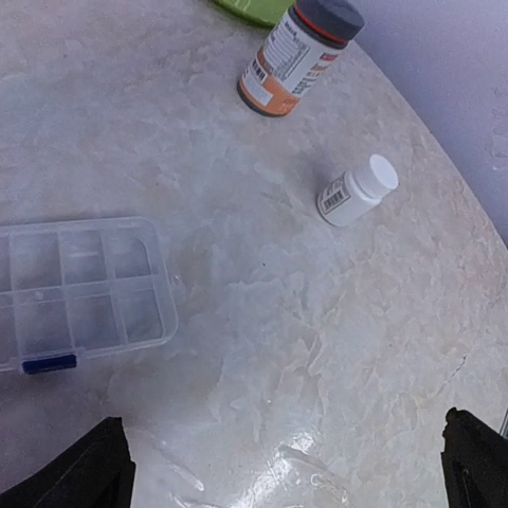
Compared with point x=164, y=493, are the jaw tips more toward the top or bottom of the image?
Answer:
Top.
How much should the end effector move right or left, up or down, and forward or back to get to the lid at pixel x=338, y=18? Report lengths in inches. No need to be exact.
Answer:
1 in to the right, 5 in up, 8 in forward.
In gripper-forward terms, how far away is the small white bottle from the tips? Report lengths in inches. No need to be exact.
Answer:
7 in.
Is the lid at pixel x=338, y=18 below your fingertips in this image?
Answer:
No.
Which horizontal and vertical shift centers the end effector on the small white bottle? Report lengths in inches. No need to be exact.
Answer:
2 in to the right, 1 in up.
